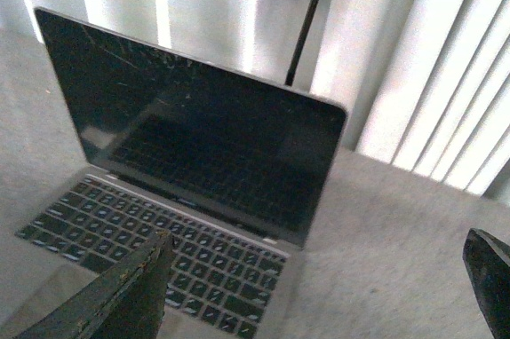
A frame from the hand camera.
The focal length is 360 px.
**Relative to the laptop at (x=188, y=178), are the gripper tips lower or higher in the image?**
Lower.

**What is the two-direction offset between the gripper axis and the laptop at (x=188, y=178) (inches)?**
Left by 4.6in; down by 5.8in.

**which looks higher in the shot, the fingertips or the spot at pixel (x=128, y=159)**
The spot at pixel (x=128, y=159).

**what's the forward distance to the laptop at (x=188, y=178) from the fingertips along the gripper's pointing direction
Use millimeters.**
260mm.

